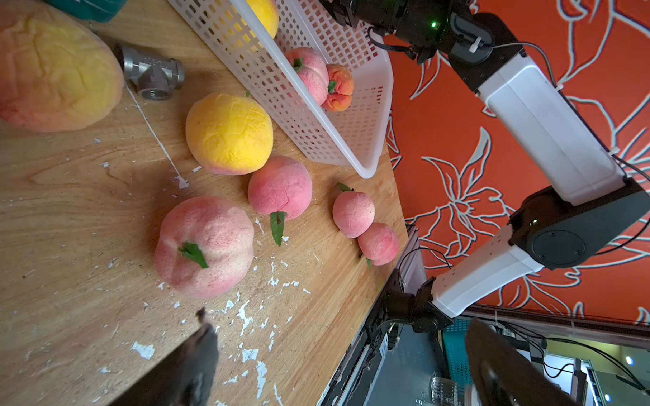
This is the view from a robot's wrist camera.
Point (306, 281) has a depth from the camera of 0.310 meters.
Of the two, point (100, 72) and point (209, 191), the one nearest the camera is point (100, 72).
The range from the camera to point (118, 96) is 0.152 meters.
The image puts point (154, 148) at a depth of 0.179 meters.
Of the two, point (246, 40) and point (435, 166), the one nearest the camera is point (246, 40).
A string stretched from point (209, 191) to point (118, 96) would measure 0.086 meters.
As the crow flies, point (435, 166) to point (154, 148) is 0.623 meters.
